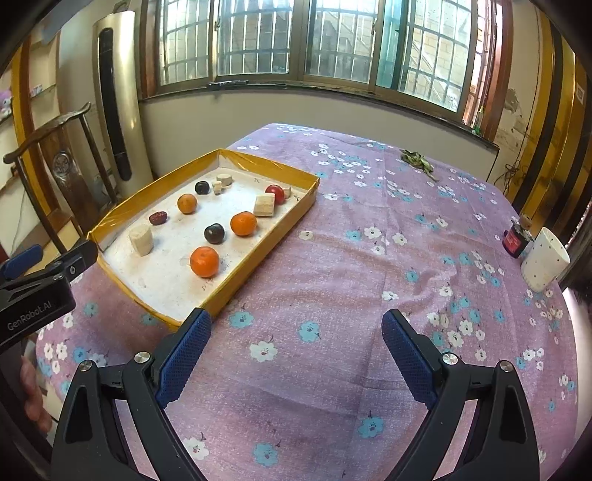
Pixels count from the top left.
* **farther item, point <307, 53> vs point <400, 425>:** point <307, 53>
* **line length point <435, 98> to point <455, 110>:** 15.2 cm
* **point <435, 98> z-depth:** 102.6 cm
* **shallower of point <455, 110> and point <378, 278>:** point <378, 278>
* **point <225, 313> depth value:** 22.3 cm
* **depth to point <165, 353>:** 6.9 cm
* **3D distance between point <400, 425> and point <378, 278>:** 17.8 cm
